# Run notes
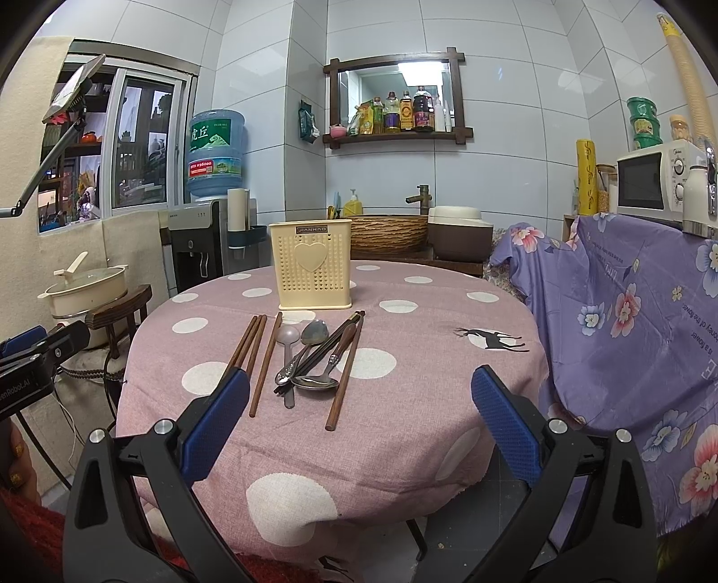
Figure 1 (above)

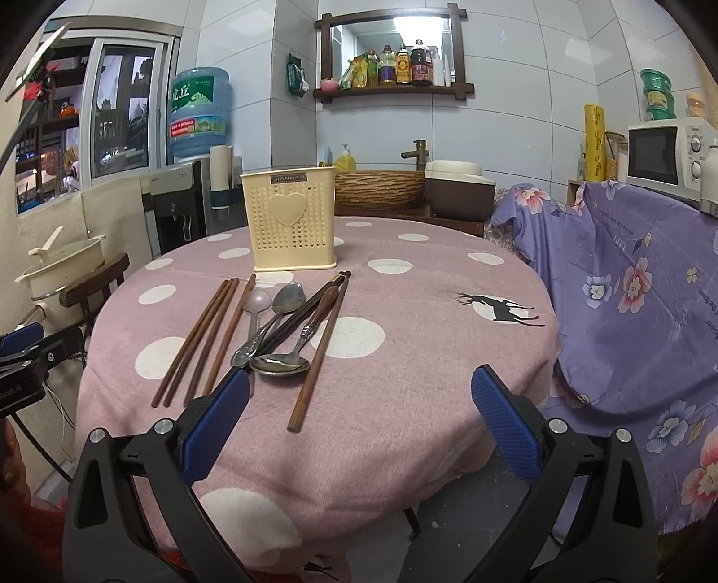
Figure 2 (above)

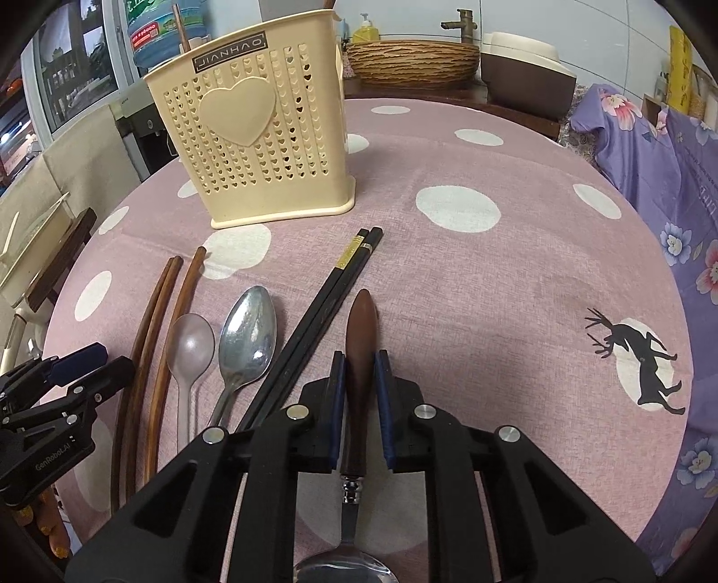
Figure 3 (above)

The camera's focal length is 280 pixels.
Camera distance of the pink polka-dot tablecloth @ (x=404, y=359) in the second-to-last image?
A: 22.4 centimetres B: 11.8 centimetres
A: 22.4 centimetres
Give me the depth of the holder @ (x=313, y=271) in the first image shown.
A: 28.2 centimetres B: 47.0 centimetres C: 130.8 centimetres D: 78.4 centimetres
B: 47.0 centimetres
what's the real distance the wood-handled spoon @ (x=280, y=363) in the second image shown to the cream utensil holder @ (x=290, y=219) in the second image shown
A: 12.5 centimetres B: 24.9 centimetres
B: 24.9 centimetres
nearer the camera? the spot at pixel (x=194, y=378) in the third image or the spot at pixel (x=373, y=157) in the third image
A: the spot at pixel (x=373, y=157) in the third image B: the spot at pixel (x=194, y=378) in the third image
B: the spot at pixel (x=194, y=378) in the third image
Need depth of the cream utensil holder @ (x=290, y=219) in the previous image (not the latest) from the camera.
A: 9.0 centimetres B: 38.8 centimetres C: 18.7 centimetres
B: 38.8 centimetres
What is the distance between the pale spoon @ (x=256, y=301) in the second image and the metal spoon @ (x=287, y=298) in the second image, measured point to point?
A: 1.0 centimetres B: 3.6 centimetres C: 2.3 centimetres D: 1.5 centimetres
B: 3.6 centimetres
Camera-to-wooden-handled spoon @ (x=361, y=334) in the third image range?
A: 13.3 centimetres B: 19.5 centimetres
A: 13.3 centimetres
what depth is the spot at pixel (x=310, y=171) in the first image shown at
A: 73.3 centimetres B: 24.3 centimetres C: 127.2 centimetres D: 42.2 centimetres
C: 127.2 centimetres
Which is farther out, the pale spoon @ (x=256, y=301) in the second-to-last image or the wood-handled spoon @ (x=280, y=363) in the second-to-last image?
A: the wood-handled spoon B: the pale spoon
B: the pale spoon
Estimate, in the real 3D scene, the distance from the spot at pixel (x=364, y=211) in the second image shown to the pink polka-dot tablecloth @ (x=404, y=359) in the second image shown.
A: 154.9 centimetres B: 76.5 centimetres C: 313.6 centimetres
B: 76.5 centimetres
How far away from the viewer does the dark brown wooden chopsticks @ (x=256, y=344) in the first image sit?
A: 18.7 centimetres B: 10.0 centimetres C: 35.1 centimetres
C: 35.1 centimetres
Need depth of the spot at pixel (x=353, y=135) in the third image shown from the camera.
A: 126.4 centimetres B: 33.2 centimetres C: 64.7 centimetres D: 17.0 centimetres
B: 33.2 centimetres
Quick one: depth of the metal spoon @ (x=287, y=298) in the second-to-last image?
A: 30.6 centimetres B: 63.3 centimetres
A: 30.6 centimetres
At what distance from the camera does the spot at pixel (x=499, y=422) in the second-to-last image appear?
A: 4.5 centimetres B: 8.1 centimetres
B: 8.1 centimetres
